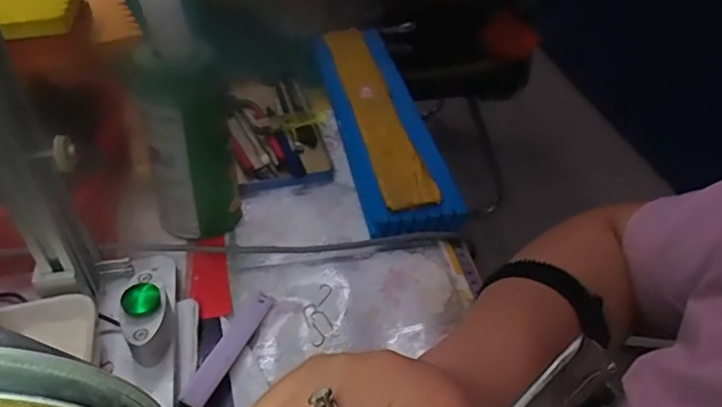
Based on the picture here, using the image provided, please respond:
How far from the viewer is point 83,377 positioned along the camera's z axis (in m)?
0.159

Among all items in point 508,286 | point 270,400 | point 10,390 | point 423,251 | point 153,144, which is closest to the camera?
point 10,390

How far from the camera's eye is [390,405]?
157 millimetres

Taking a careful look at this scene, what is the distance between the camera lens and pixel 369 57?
1.979 feet

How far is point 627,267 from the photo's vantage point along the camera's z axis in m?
0.330

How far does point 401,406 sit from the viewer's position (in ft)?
0.511

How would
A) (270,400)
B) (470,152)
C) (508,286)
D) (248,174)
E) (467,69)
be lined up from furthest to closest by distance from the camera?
(470,152)
(467,69)
(248,174)
(508,286)
(270,400)

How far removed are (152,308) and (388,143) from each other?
0.810ft

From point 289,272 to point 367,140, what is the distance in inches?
5.88

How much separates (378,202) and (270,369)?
0.161 m

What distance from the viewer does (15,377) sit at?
0.145m

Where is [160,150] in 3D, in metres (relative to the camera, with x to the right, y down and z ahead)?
(-0.146, -0.039, 0.402)

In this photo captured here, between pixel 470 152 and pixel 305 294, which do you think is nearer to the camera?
pixel 305 294

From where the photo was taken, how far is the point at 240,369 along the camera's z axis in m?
0.360

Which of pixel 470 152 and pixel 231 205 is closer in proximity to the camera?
pixel 231 205

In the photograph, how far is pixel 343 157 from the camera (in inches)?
20.75

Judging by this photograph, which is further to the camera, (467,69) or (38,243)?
(467,69)

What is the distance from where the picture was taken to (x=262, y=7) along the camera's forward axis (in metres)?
0.684

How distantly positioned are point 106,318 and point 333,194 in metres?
0.211

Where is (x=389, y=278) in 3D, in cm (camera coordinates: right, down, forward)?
(2.2, 5.8, 42.6)

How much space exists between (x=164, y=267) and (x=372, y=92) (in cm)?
26.9

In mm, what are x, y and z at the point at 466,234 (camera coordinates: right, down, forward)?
(259, 77, 1355)

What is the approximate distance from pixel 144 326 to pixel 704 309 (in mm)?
309
